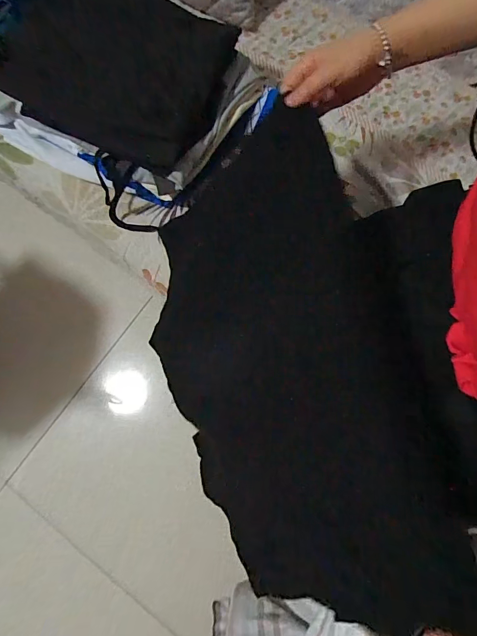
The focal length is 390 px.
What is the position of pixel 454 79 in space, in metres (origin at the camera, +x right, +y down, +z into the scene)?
(0.381, -0.422, 0.600)

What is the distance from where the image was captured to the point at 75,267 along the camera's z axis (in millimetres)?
1072

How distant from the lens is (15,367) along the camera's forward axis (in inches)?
44.60

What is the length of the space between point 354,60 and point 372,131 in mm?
261

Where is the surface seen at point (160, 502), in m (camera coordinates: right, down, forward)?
(-0.191, 0.457, 1.076)

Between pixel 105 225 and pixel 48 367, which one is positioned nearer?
pixel 105 225

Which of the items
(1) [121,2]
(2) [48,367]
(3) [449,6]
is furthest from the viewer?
(2) [48,367]

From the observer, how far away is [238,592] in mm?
640

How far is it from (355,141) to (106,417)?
2.961 feet

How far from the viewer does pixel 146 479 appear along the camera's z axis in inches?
42.92

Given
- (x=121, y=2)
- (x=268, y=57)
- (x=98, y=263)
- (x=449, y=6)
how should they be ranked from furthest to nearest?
(x=98, y=263) → (x=268, y=57) → (x=121, y=2) → (x=449, y=6)

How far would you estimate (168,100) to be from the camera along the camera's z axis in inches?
20.72

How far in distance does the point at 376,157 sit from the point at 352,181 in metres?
0.068

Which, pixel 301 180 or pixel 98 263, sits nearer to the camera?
pixel 301 180

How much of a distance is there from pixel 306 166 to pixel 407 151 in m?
0.188

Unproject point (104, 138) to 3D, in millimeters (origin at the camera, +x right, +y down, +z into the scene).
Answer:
(-182, -250, 522)

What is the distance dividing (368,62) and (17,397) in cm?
115.5

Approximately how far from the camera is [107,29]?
50.6cm

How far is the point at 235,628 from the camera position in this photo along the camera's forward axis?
0.570 m

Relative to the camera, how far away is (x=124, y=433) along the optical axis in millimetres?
1084

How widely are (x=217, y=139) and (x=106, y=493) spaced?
0.913m

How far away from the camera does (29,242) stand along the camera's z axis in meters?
1.109

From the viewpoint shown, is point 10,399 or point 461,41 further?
point 10,399
